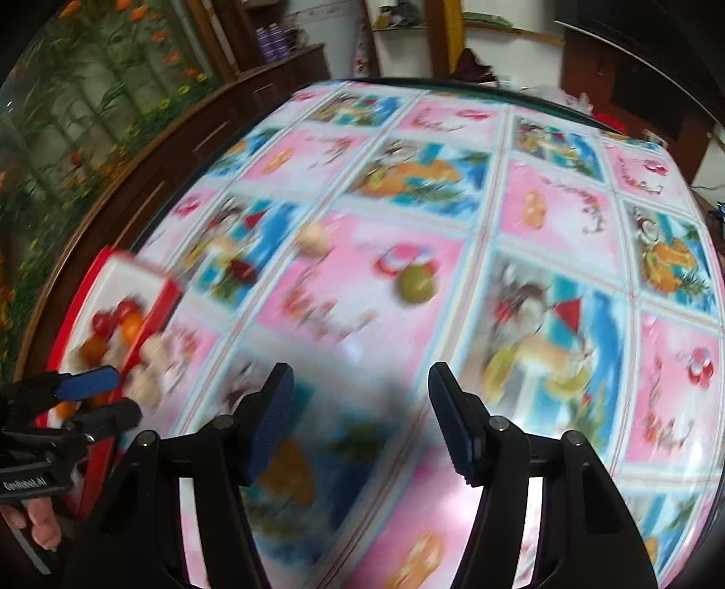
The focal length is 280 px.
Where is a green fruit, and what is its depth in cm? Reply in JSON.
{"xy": [416, 285], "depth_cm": 16.7}
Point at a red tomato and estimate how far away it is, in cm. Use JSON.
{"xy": [127, 305], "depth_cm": 19.9}
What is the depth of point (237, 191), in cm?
28.6
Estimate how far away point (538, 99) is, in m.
0.304
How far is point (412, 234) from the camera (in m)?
0.209
